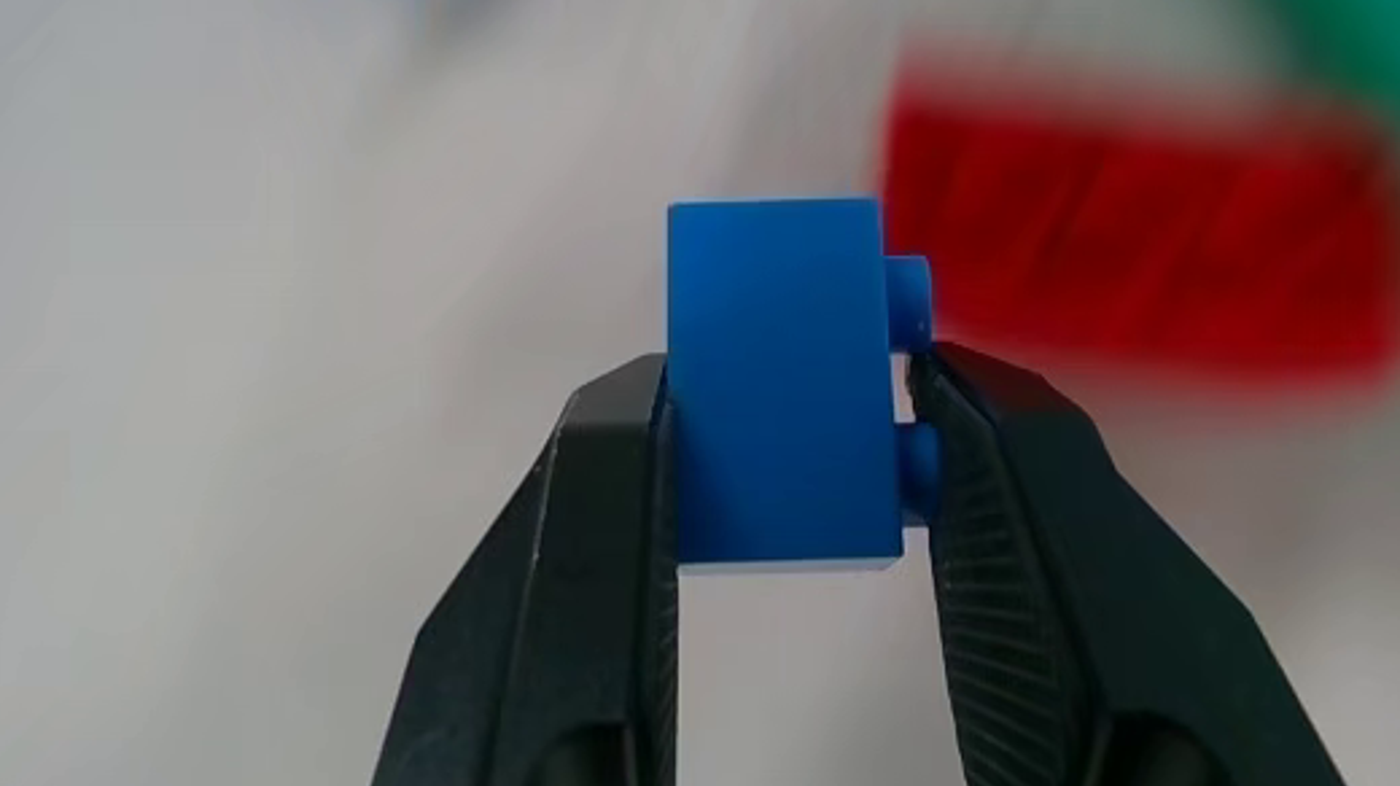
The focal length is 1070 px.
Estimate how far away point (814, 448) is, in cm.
8.8
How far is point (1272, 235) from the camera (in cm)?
12.7
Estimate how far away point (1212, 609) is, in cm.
6.3
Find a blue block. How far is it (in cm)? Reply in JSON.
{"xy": [776, 380], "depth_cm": 9.0}
